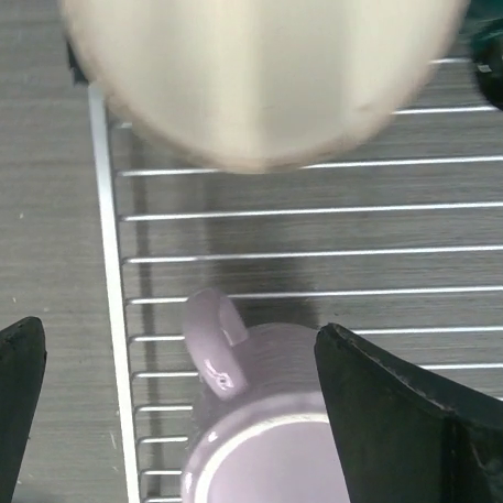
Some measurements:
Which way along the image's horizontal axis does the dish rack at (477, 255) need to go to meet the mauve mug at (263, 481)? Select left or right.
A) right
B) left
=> B
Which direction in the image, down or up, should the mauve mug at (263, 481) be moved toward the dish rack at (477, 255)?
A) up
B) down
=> A
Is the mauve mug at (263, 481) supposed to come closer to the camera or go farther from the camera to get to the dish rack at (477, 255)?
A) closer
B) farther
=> B
